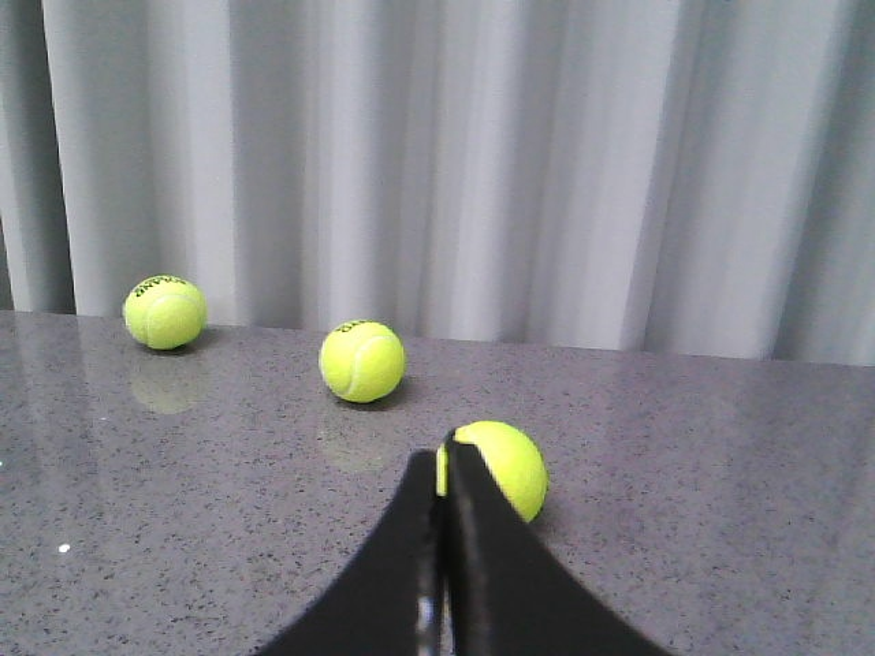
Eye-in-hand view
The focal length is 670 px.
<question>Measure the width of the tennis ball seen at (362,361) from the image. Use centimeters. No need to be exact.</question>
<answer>7 centimeters</answer>
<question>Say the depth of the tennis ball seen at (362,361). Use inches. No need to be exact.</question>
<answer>20 inches</answer>
